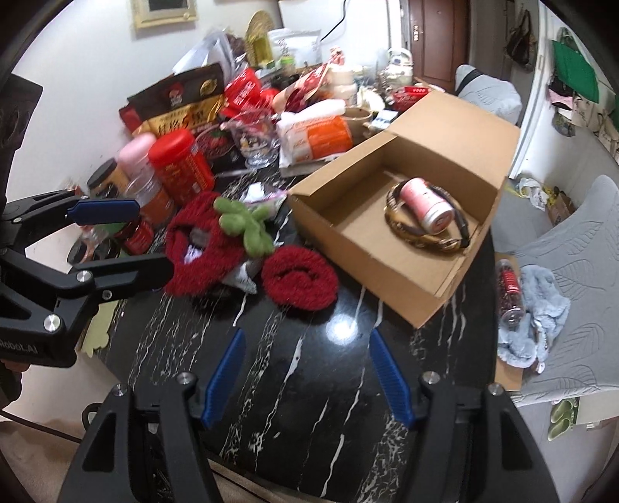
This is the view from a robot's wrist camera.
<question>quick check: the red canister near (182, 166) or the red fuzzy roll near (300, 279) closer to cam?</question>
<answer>Should be the red fuzzy roll.</answer>
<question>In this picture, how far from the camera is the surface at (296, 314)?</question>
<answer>It's about 30.2 cm away.</answer>
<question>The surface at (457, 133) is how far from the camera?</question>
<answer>It's roughly 31.6 cm from the lens.</answer>
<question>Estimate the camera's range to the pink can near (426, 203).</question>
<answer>It's 30.7 cm away.</answer>
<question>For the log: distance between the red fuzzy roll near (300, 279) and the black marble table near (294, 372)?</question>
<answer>It comes to 11.4 cm.</answer>
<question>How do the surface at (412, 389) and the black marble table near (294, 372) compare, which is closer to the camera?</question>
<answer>Pretty sure it's the surface at (412, 389).</answer>
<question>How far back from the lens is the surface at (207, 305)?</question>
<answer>About 33.0 cm from the camera.</answer>
